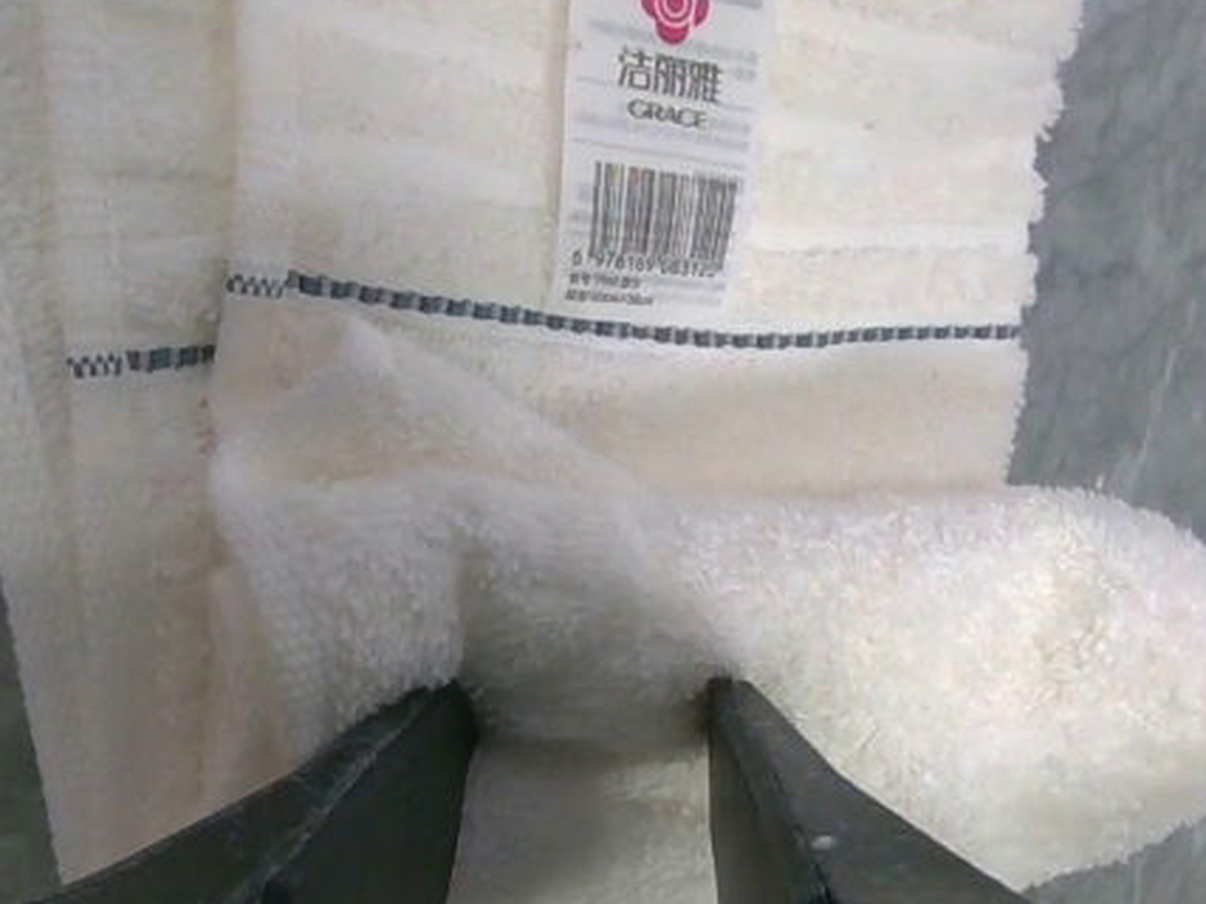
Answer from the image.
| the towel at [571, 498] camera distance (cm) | 14 |
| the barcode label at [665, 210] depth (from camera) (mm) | 172 |
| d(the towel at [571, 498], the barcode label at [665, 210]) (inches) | 2 |
